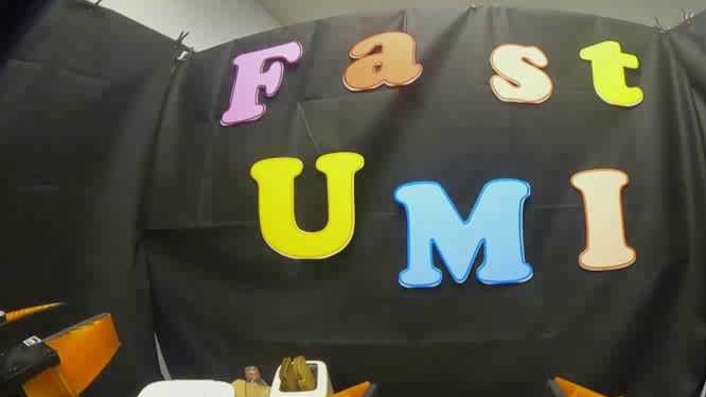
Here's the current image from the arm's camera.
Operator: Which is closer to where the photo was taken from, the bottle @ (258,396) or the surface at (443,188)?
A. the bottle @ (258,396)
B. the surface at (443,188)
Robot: A
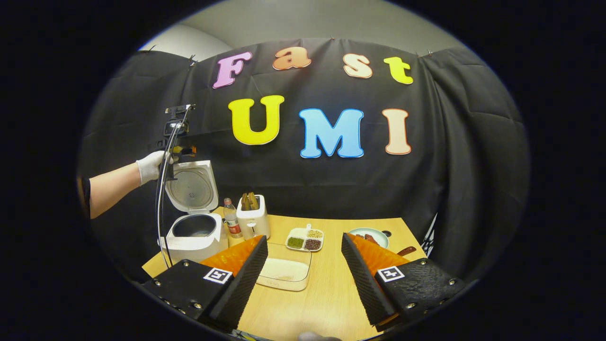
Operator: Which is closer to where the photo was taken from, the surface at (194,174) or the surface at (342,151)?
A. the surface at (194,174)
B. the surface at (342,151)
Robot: A
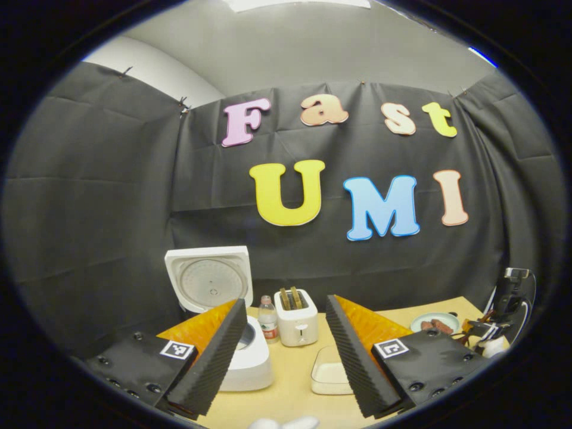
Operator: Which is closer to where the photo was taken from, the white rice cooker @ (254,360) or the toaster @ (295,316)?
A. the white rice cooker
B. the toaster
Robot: A
